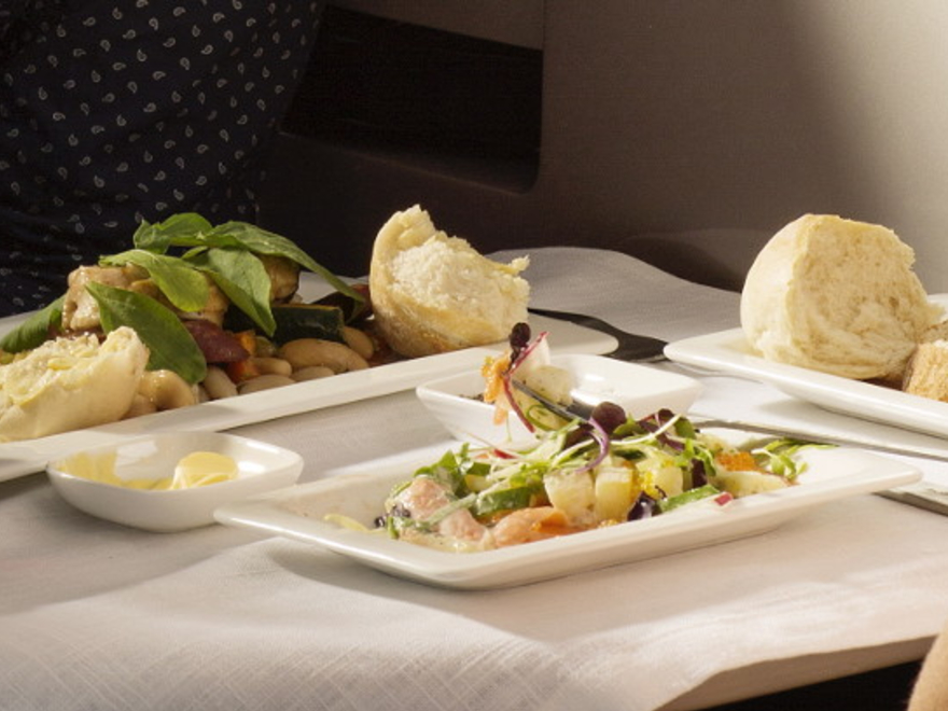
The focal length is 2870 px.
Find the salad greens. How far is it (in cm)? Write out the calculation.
Position in the image: (582, 481)
Opposite edges: (334, 519), (811, 446)
Apparent span = √((811 - 334)² + (519 - 446)²) = 483 px
Actual span ≈ 13.0 cm
Distance = focal length · actual span / apparent span = 2870 · 13.0 / 483 = 77.2 cm
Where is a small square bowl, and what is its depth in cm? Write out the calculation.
Position in the image: (586, 388)
Opposite edges: (429, 408), (700, 382)
Apparent span = √((700 - 429)² + (408 - 382)²) = 272 px
Actual span ≈ 8.3 cm
Distance = focal length · actual span / apparent span = 2870 · 8.3 / 272 = 87.6 cm
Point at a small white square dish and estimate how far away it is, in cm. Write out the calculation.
Position in the image: (553, 551)
Opposite edges: (222, 519), (920, 473)
Apparent span = √((920 - 222)² + (519 - 473)²) = 700 px
Actual span ≈ 18.2 cm
Distance = focal length · actual span / apparent span = 2870 · 18.2 / 700 = 74.6 cm
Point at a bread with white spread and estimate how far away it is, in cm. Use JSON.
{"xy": [64, 386], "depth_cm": 86.2}
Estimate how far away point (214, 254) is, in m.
0.948
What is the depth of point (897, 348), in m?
0.905
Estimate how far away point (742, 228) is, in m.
1.156
